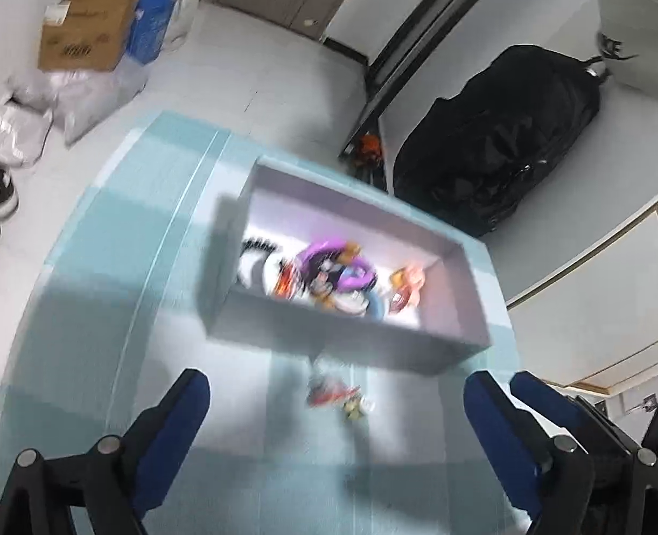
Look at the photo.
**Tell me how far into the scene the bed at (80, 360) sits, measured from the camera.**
not in the image

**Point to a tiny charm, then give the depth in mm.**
(335, 397), 188 millimetres

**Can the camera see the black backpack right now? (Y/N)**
Y

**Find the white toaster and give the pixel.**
can't see any white toaster

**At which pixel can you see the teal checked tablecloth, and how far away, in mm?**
(131, 329), 160 millimetres

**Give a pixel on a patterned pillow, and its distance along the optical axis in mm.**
no patterned pillow visible

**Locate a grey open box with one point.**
(346, 346)

